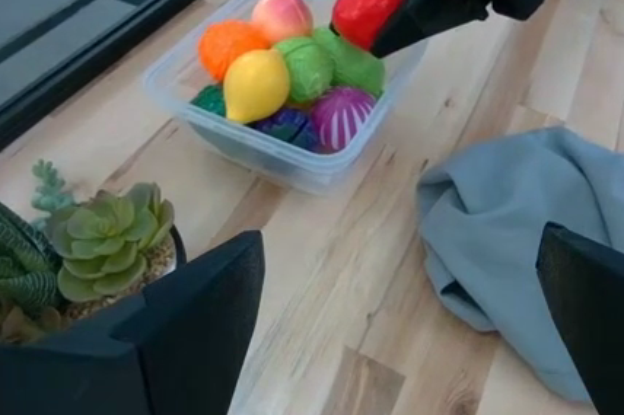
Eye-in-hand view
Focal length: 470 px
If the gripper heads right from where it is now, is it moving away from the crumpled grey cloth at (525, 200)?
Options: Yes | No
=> No
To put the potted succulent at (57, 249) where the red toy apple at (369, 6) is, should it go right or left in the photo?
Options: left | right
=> right
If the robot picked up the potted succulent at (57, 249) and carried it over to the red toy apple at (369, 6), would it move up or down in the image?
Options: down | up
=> up
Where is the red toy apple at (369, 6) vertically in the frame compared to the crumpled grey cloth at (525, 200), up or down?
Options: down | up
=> up
